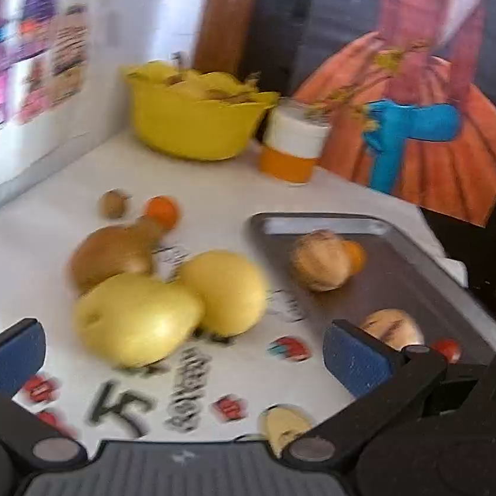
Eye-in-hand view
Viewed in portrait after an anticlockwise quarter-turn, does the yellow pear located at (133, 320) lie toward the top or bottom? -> bottom
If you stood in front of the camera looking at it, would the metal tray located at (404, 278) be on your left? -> yes
